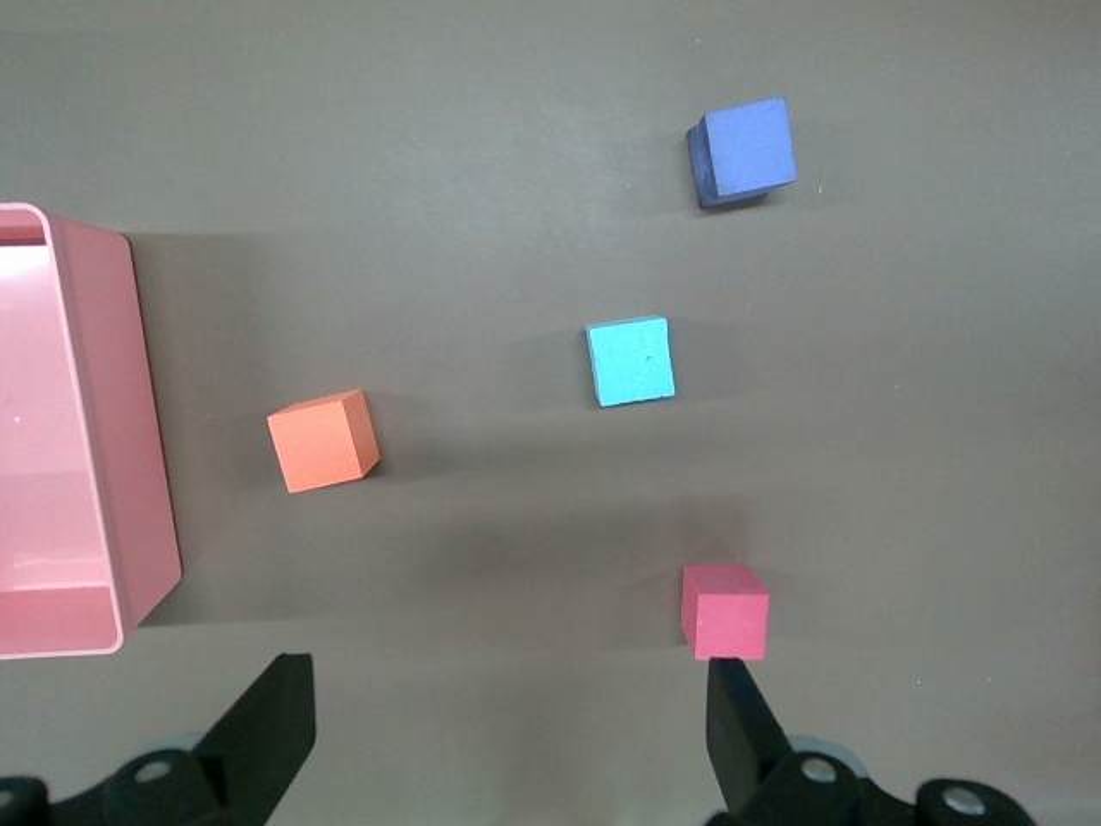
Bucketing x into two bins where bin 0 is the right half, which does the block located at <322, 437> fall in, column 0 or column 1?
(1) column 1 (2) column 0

1

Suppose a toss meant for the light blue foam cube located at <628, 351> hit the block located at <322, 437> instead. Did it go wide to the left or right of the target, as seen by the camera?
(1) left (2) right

1

